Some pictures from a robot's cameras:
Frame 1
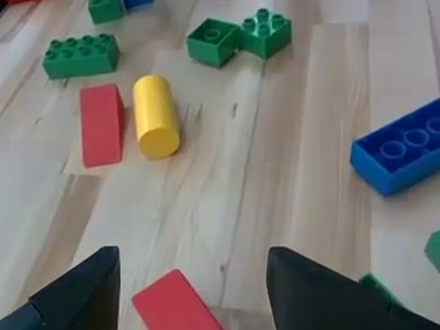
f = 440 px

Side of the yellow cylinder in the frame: left.
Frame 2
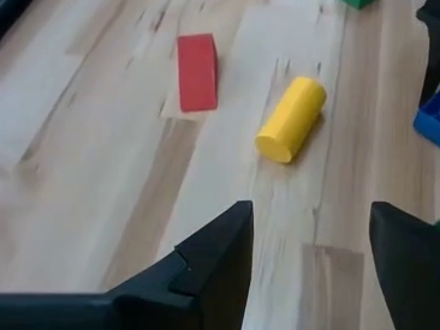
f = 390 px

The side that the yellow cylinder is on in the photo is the right.
